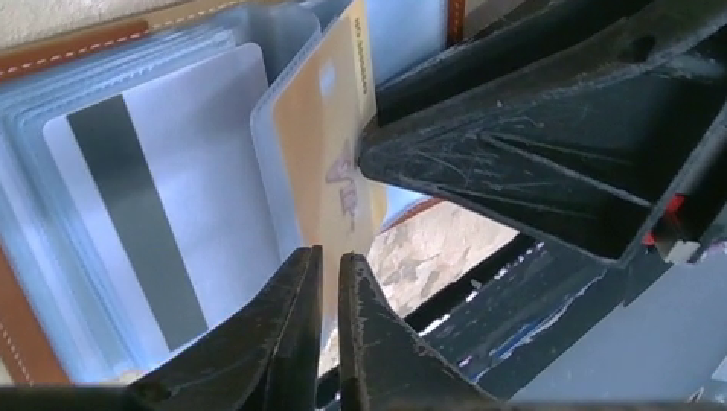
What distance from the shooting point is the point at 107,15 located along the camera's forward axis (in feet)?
0.485

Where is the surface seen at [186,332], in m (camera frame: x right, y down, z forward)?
(-0.052, 0.037, 0.195)

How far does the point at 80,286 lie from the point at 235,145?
0.172ft

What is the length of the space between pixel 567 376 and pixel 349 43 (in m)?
0.332

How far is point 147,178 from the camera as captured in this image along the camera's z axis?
160mm

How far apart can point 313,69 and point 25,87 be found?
65 millimetres

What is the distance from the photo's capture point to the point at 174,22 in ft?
0.502

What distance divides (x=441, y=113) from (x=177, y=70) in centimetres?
7.1

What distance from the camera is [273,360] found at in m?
0.086

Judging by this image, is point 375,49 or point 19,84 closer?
point 19,84

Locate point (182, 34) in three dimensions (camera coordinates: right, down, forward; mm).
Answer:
(-43, -40, 152)

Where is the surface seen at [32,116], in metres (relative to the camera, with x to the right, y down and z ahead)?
(-0.070, -0.019, 0.136)

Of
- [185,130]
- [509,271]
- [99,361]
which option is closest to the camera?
[185,130]

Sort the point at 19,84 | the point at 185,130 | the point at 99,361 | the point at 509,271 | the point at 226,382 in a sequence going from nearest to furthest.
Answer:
1. the point at 226,382
2. the point at 19,84
3. the point at 185,130
4. the point at 99,361
5. the point at 509,271

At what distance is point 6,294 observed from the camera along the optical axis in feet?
0.522

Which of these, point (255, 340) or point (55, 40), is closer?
point (255, 340)

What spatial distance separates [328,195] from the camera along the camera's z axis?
0.182m

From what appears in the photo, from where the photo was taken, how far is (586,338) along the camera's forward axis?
423mm

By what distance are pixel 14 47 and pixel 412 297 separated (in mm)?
193

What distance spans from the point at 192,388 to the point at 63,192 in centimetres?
9.2

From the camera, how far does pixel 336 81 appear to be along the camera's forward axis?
0.567ft

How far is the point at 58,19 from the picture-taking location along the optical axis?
5.58 inches

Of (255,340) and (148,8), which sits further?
(148,8)
